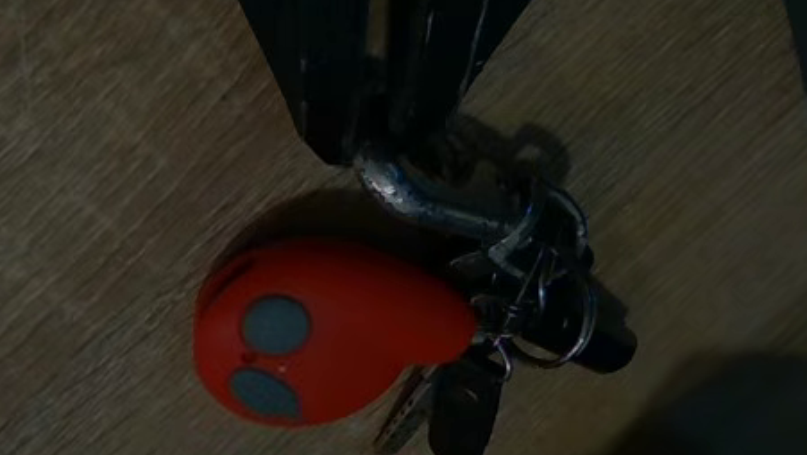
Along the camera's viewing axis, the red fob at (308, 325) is 12 cm out.
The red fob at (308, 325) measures 4 cm across.
